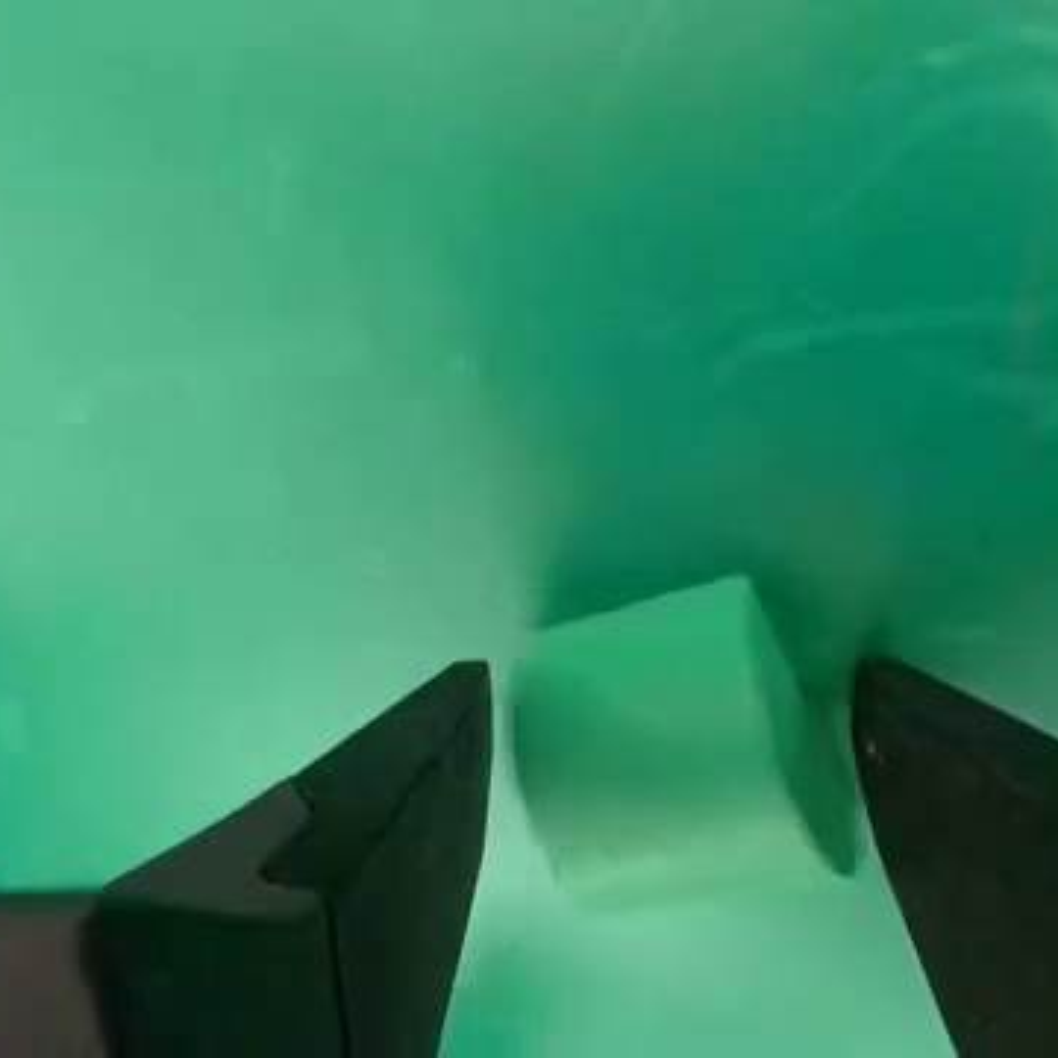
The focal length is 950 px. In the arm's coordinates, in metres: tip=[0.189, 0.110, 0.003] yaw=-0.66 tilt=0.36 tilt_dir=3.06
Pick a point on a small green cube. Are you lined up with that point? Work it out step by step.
Small green cube: pixel (668, 756)
Going straight down, the gripper lands at: (667, 693)
Error right in the image ≈ 0.003 m
Error up in the image ≈ 0.005 m (measured parallel to the ground, though from here the point appears below the landing spot)
Image right, in the arm's axes = (cos(yaw), sin(yaw)) = (cos(-0.66), sin(-0.66)) = (0.790, -0.613)
Image up, in the arm's axes = (-sin(yaw), cos(yaw)) = (0.613, 0.790)
Move = error right × image right + error up × image up = 0.003 × (0.790, -0.613) + 0.005 × (0.613, 0.790) = (0.005, 0.002) m
Goal = tip + move = (0.189, 0.110) + (0.005, 0.002) = (0.194, 0.112) m
Length of the move = √(0.005² + 0.002²) = 0.005 m
Lined up (within 0.02 m)? 0.005 < 0.02, so yes
